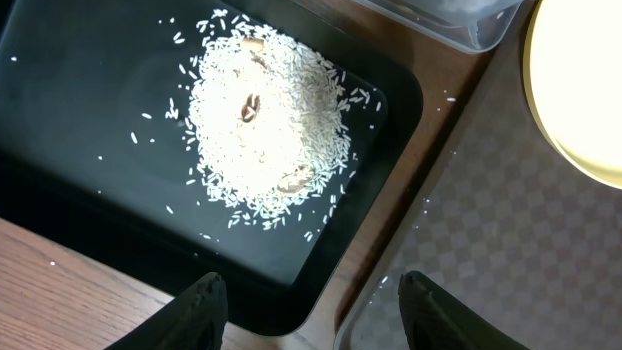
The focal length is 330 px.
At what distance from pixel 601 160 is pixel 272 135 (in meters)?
0.238

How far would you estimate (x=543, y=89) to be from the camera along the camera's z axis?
225 mm

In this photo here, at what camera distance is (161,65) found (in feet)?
0.704

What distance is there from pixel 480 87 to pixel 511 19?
0.155 ft

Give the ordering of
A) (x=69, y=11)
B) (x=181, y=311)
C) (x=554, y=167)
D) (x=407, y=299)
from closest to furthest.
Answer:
1. (x=181, y=311)
2. (x=407, y=299)
3. (x=69, y=11)
4. (x=554, y=167)

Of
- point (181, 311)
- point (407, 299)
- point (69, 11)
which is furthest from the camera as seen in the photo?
point (69, 11)

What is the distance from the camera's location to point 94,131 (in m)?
0.219

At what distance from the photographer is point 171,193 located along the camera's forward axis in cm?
22.7

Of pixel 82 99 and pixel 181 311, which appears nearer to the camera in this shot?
pixel 181 311

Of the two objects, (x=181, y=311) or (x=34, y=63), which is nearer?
(x=181, y=311)

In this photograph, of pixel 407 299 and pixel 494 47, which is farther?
pixel 494 47

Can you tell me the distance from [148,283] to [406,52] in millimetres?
223

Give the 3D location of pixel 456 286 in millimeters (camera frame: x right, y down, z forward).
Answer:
(110, 85, 246)

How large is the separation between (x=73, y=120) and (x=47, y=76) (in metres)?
0.032

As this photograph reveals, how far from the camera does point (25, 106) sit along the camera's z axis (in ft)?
0.707

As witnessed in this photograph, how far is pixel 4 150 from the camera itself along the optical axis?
219mm

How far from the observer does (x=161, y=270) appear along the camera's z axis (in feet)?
0.693

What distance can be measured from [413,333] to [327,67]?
6.91 inches

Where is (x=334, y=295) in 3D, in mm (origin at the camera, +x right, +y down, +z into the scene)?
(18, 92, 247)

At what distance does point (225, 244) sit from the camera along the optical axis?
0.235 m

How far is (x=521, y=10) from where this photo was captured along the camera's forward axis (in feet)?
0.713

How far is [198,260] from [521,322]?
25.3cm

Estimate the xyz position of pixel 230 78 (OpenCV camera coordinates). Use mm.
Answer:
(-53, -64, 215)
